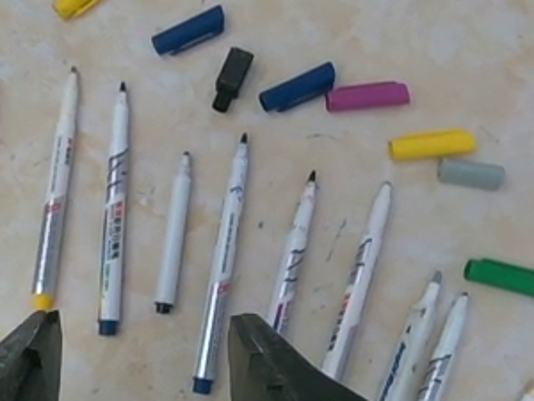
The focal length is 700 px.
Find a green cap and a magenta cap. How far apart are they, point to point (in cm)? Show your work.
Green cap: pixel (531, 282), depth: about 33.9 cm
Magenta cap: pixel (376, 95), depth: about 36.4 cm
Offset across the image: about 11.8 cm
Depth offset = 36.4 - 33.9 = 2.5 cm
Straight-line distance = sqrt(offset across the image^2 + depth offset^2) = sqrt(11.8^2 + 2.5^2) = 12.1 cm
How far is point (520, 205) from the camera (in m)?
0.36
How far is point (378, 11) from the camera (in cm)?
38.4
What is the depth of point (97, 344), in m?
0.35
